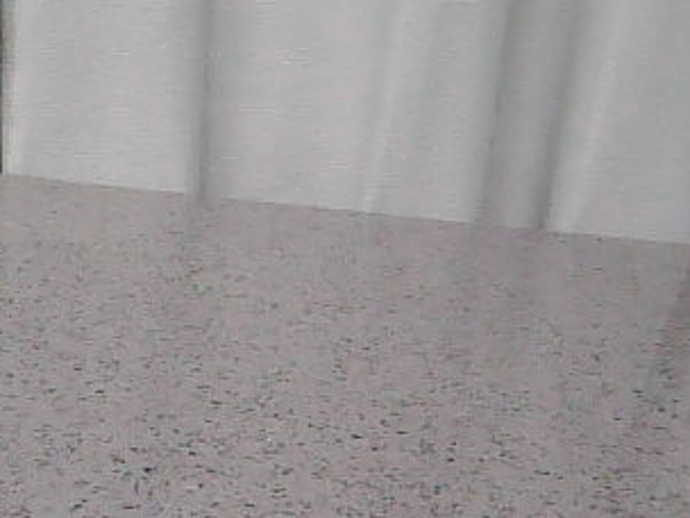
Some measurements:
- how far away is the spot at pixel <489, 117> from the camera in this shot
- 0.612 metres
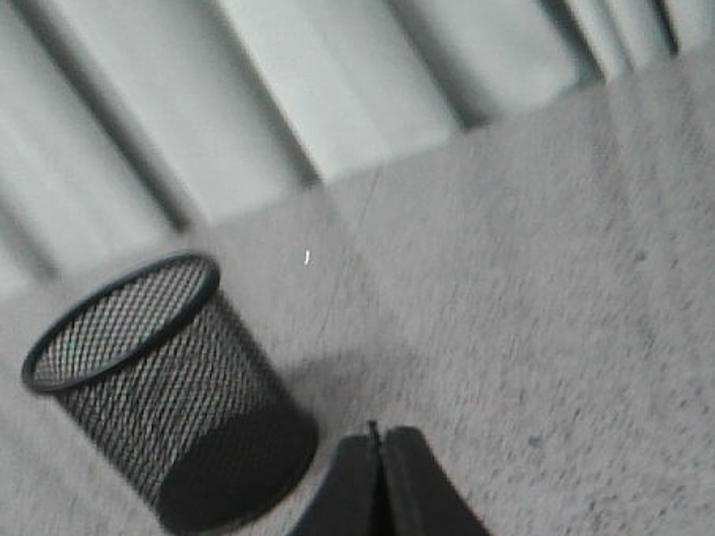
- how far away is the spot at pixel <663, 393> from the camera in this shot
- 0.282 metres
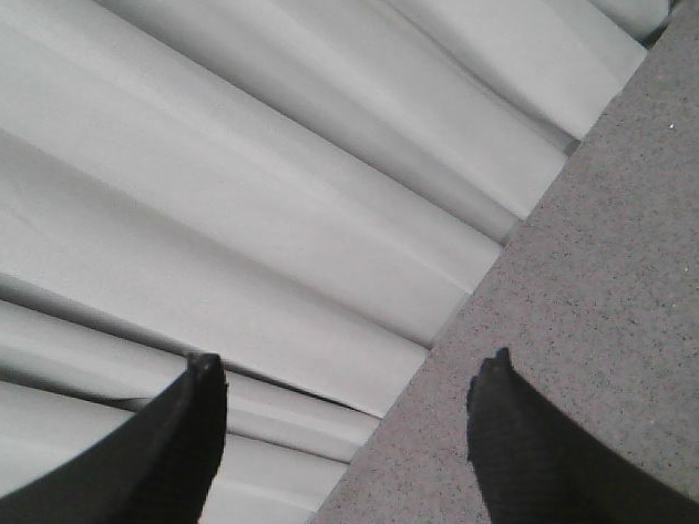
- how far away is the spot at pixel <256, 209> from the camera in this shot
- 0.535 metres
